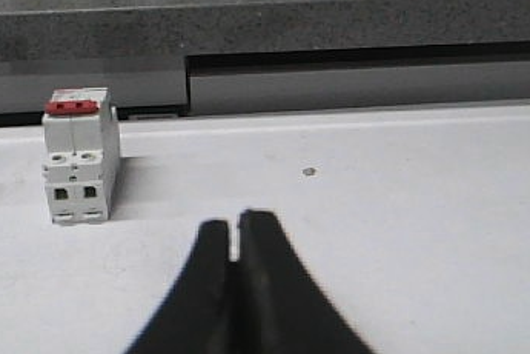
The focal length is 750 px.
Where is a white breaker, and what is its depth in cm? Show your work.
Position in the image: (80, 130)
Opposite edges: (81, 88), (81, 222)
Apparent size = 222 - 88 = 134 px
Physical size ≈ 8.3 cm
Distance = focal length * physical size / apparent size = 750 * 8.3 / 134 = 46.5 cm
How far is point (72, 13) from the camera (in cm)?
54.3
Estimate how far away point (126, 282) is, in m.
0.419
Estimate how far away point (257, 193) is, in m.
0.495
